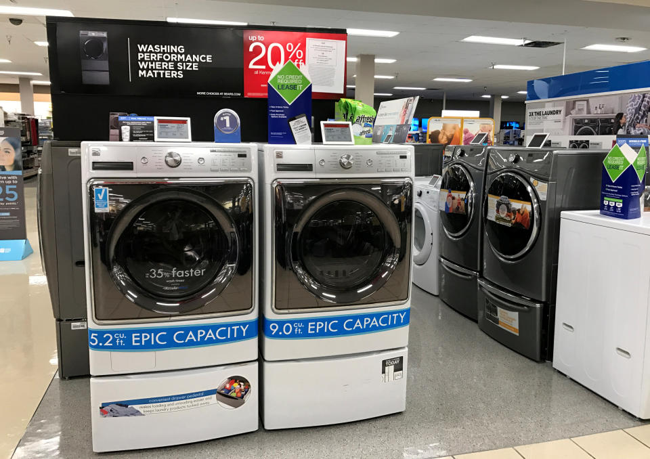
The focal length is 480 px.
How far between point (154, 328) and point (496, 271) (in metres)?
2.29

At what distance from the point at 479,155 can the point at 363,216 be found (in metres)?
1.78

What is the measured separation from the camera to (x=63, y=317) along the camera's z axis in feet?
8.73

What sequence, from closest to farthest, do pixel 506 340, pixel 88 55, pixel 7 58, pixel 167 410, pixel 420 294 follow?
pixel 167 410, pixel 88 55, pixel 506 340, pixel 420 294, pixel 7 58

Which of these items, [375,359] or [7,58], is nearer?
[375,359]

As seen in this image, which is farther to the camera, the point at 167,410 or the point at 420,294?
the point at 420,294

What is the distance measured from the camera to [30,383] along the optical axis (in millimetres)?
2674

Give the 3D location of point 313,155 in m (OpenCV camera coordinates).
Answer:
(-0.05, -0.32, 2.10)

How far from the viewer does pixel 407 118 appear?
3.03 m

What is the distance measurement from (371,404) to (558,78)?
504cm

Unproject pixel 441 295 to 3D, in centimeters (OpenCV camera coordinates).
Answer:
(102, 58, 422)

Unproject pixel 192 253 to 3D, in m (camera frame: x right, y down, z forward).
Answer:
(-0.56, 0.10, 2.04)

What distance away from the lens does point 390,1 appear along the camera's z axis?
19.4 ft

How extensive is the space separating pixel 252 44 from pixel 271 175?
1219 mm

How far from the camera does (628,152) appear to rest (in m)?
2.51

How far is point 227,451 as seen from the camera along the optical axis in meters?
2.12

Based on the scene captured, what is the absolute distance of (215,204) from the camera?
201 centimetres

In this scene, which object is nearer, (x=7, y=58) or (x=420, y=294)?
(x=420, y=294)

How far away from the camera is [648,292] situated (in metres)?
2.30

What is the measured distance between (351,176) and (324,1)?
4611mm

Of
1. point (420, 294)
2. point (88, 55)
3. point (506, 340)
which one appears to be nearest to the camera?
point (88, 55)

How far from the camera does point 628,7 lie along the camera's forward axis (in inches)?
244

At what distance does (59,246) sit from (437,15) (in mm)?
5634
